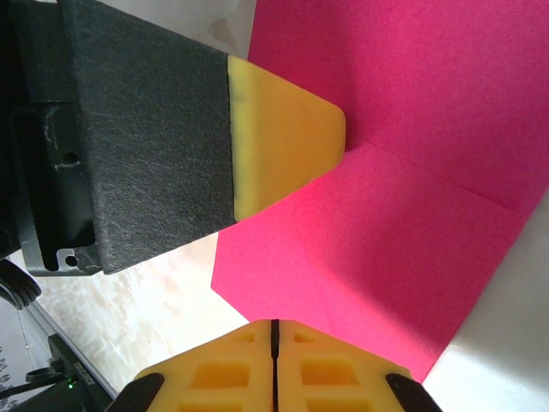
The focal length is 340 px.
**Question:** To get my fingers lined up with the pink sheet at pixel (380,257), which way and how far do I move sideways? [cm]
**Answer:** 3.1 centimeters right

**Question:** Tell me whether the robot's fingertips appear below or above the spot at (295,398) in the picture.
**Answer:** Above

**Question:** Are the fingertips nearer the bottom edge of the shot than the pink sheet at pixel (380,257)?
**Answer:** Yes

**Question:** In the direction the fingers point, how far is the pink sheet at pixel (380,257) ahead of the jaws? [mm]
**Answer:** About 16 millimeters

